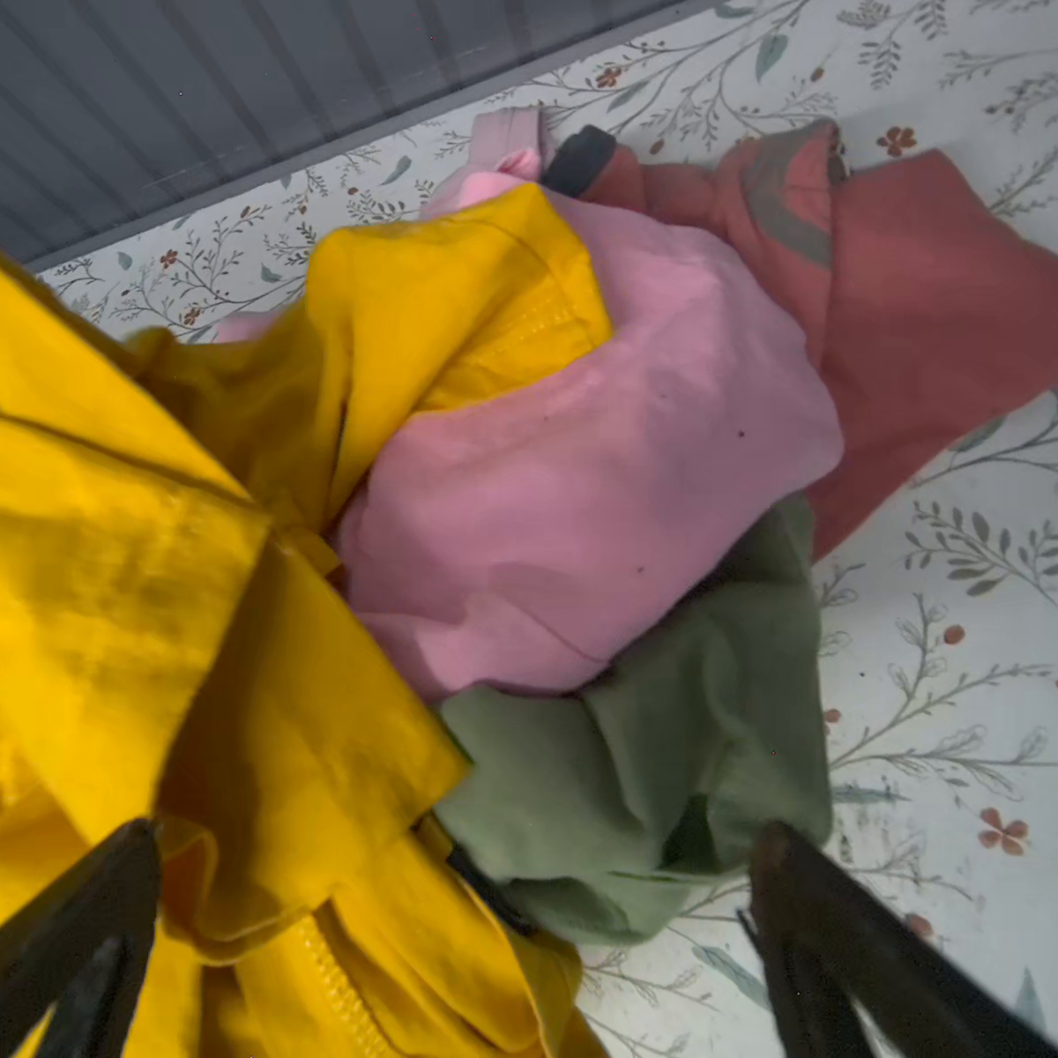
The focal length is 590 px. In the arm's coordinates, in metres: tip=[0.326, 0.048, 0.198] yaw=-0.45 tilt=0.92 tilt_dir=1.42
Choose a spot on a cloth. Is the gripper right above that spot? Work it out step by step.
Cloth: pixel (78, 490)
Spot straight below the gripper: (608, 807)
Error right in the image ≈ -0.091 m
Error up in the image ≈ 0.071 m
Image right, in the arm's axes = (cos(yaw), sin(yaw)) = (cos(-0.45), sin(-0.45)) = (0.900, -0.435)
Image up, in the arm's axes = (-sin(yaw), cos(yaw)) = (0.435, 0.900)
Move = error right × image right + error up × image up = -0.091 × (0.900, -0.435) + 0.071 × (0.435, 0.900) = (-0.051, 0.103) m
Goal = tip + move = (0.326, 0.048) + (-0.051, 0.103) = (0.275, 0.151) m
Length of the move = √((-0.051)² + 0.103²) = 0.115 m
Lined up (within 0.02 m)? 0.115 ≥ 0.02, so no
